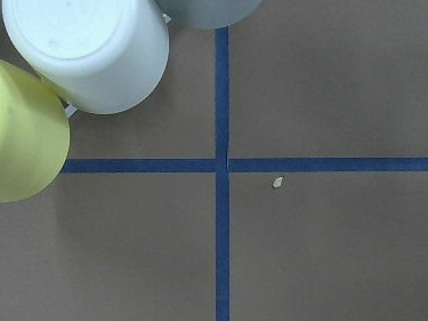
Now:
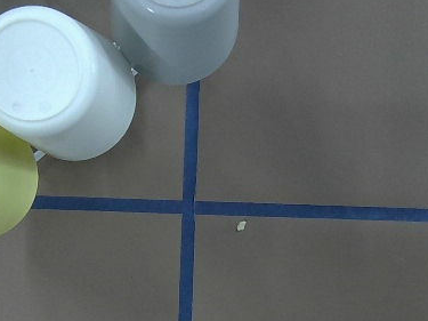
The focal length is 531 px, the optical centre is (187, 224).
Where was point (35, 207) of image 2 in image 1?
[64, 170]
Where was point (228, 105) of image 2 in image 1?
[260, 56]
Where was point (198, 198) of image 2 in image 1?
[231, 155]
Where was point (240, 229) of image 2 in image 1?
[276, 185]
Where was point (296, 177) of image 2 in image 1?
[333, 129]
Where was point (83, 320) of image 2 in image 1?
[118, 286]
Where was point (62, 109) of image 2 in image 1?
[101, 44]
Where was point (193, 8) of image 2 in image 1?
out of view
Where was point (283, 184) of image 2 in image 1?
[320, 137]
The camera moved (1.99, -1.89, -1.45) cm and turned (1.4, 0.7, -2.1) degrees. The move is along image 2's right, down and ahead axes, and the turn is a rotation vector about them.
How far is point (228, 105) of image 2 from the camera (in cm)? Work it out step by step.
In image 1: (260, 56)
Lens distortion: small
Corrected for the turn = (260, 56) rotated by (-1.4, -0.7, 2.1) degrees = (259, 73)
Parallax in y = 73 - 105 = -32 px
Pixels from centre = 73 - 224 = -151 px
Depth = (focal length * move down - pixels from centre * move ahead) / parallax = (531 * (-1.89) - (-151) * (-1.45)) / (-32) = (-1003.59 - 218.95) / (-32) = -1222.54 / (-32) = 38.2 cm
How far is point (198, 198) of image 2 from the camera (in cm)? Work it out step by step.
In image 1: (231, 155)
Lens distortion: small
Corrected for the turn = (231, 155) rotated by (-1.4, -0.7, 2.1) degrees = (227, 170)
Parallax in x = 227 - 198 = 29 px
Pixels from centre = 227 - 187 = 40 px
Depth = (focal length * move right - pixels from centre * move ahead) / parallax = (531 * 1.99 - 40 * (-1.45)) / 29 = (1056.69 - (-58)) / 29 = 1114.69 / 29 = 38.4 cm
